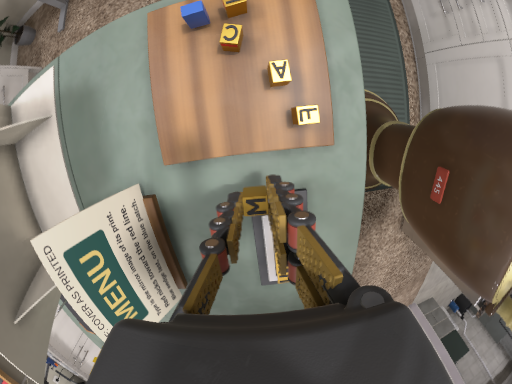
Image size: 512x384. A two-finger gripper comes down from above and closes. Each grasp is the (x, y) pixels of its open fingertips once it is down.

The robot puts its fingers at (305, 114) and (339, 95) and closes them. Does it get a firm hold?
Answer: No

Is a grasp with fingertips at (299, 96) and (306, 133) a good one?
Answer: Yes

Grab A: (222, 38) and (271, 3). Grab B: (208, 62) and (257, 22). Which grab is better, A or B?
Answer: B

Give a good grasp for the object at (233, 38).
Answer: [[213, 40], [252, 42]]

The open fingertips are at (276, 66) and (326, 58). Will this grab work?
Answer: No

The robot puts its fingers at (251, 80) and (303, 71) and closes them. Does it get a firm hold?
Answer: Yes

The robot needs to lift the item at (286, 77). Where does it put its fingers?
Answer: [[257, 78], [297, 72]]

